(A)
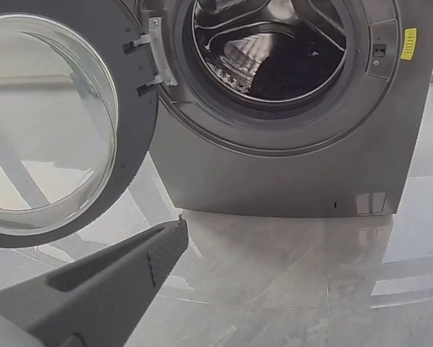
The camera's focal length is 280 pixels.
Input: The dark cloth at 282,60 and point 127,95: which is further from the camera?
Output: dark cloth at 282,60
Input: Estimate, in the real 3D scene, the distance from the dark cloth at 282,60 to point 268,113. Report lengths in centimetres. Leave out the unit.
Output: 23.6
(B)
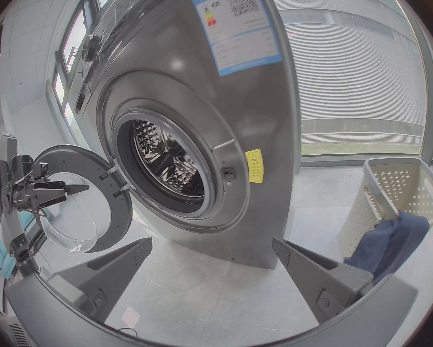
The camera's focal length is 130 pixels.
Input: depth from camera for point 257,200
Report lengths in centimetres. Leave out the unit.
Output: 21.2
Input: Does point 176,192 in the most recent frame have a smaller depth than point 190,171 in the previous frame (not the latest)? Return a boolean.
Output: True
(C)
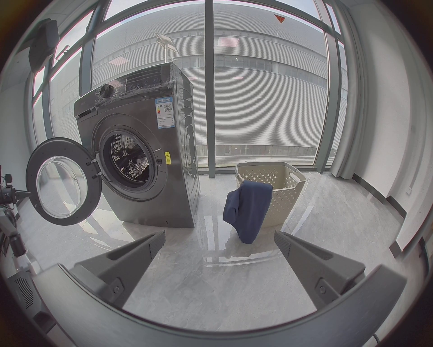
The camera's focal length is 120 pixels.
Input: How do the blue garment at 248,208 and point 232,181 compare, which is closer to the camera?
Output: blue garment at 248,208
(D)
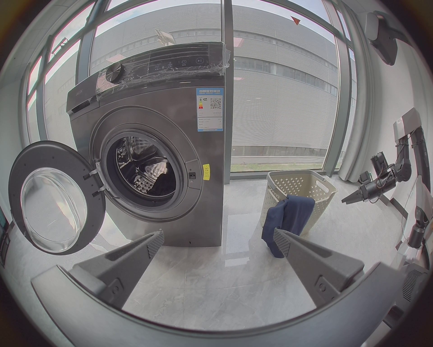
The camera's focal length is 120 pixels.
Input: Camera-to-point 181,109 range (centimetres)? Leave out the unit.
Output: 26.4
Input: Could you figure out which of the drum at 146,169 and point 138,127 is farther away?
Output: drum at 146,169
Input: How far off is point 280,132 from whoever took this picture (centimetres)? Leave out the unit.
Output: 109.5
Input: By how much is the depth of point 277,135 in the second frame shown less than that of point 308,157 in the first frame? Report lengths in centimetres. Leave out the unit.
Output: 41.7
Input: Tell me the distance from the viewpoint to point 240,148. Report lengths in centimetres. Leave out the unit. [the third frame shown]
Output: 127.5
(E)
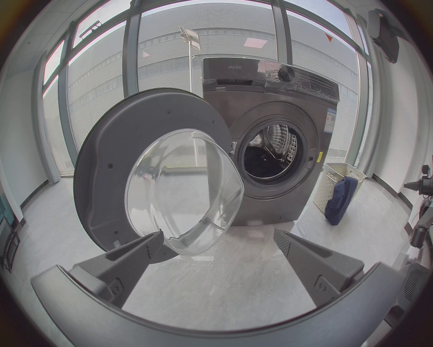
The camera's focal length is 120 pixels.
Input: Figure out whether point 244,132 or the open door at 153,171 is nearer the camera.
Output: open door at 153,171
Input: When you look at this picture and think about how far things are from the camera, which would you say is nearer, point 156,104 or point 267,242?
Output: point 156,104
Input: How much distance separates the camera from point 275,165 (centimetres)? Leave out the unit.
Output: 69.8
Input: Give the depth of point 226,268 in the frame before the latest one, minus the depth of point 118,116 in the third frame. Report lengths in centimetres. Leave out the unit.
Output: 12.1
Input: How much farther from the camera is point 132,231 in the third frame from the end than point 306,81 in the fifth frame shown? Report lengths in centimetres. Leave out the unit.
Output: 33.9
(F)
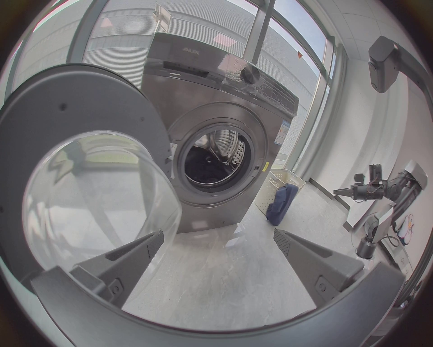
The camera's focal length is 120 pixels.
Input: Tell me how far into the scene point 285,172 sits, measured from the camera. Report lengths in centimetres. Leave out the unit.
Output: 107.2
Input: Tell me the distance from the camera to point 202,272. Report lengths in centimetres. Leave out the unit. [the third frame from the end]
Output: 46.1
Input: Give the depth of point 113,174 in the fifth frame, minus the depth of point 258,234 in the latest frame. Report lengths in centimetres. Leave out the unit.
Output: -61.7
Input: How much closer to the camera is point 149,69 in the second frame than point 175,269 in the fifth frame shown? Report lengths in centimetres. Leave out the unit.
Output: 32.5
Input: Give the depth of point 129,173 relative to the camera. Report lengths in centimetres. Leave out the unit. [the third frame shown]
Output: 72.3
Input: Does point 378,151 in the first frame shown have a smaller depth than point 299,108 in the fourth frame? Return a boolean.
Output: True
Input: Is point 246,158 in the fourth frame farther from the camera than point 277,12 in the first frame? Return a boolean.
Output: True
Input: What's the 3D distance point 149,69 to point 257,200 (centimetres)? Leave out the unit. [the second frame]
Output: 26.4
